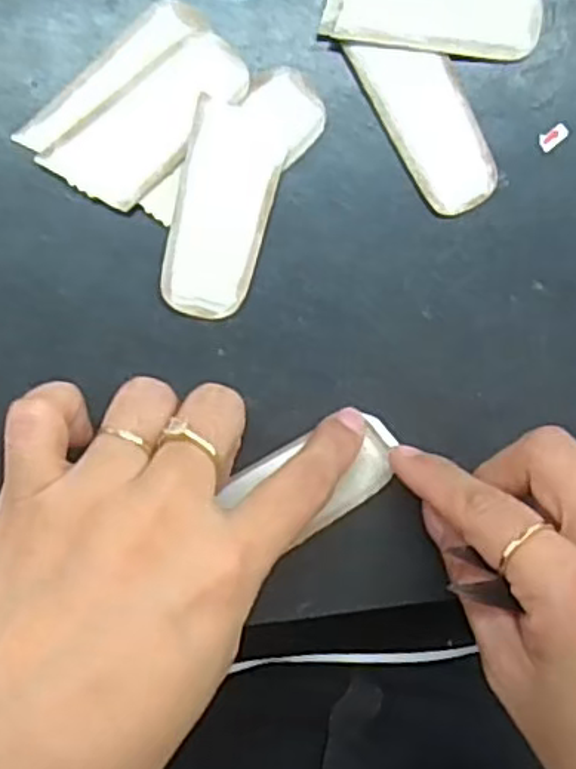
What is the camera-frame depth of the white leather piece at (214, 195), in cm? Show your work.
Edge pixels: (247, 106), (193, 318)
Actual size parallel to the image plane ≈ 7.5 cm
Apparent size = √((247 − 193)² + (318 − 106)²) = 219 px
Focal length ≈ 820 px
Depth = focal length × actual size ÷ apparent size = 820 × 7.5 ÷ 219 = 28.1 cm
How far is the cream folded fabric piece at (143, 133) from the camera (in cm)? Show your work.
Edge pixels: (76, 189), (241, 59)
Actual size parallel to the image plane ≈ 7.2 cm
Apparent size = √((241 − 76)² + (189 − 59)²) = 210 px
Depth = focal length × actual size ÷ apparent size = 820 × 7.2 ÷ 210 = 28.1 cm
